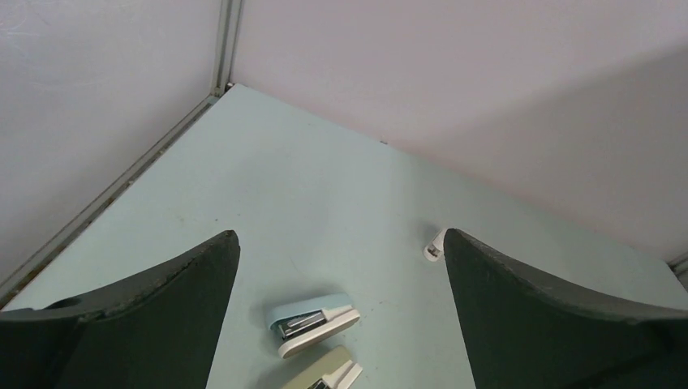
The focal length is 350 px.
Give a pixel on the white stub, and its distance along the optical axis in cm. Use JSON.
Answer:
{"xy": [433, 245], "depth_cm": 55.8}

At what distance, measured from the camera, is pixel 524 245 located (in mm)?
685

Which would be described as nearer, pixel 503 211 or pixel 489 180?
pixel 503 211

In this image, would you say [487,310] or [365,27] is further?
[365,27]

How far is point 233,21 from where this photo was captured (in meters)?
0.643

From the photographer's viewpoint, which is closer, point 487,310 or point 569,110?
point 487,310

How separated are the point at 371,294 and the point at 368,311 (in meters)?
0.027

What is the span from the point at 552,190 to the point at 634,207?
195mm

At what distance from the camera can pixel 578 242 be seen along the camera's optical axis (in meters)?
0.767

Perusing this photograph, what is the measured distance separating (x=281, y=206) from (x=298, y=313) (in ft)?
0.613

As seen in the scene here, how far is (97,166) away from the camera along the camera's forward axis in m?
0.443

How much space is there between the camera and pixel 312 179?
59.6cm

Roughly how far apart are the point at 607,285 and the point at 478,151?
0.369 m

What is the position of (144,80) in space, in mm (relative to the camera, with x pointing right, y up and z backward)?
(-277, 158, -475)

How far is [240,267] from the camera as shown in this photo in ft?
1.414

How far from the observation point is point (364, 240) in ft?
1.775

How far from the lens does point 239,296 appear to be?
40.5 cm

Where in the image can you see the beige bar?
[324,375]

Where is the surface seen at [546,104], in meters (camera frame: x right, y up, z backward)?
(0.389, 0.178, -0.674)
